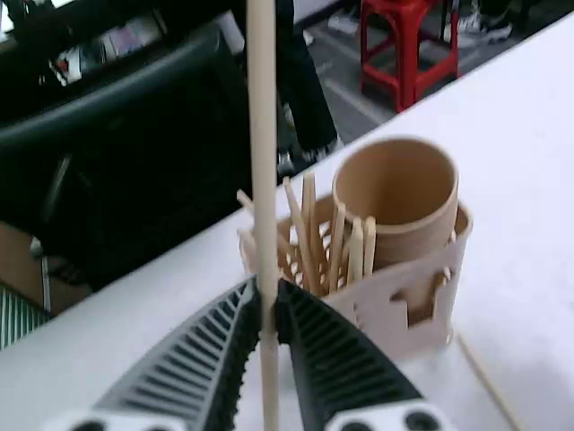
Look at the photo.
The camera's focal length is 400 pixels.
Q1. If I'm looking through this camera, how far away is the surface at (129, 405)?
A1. Looks like 8.0 cm.

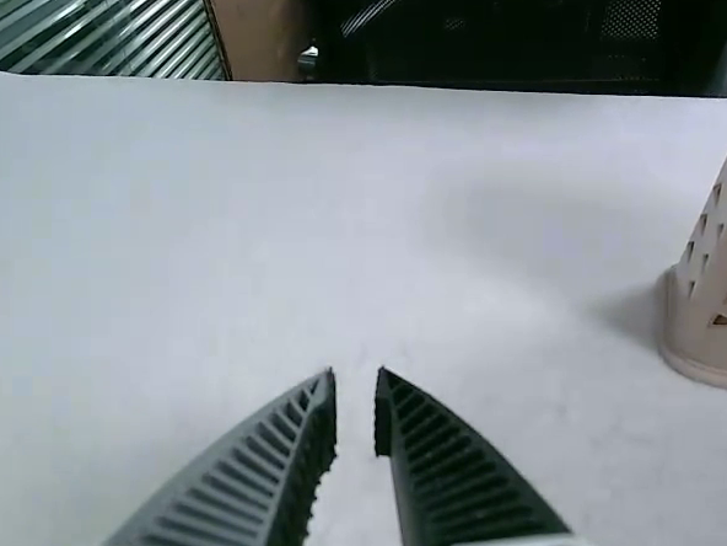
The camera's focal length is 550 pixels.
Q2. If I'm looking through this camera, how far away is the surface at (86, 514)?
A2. Looks like 23.1 cm.

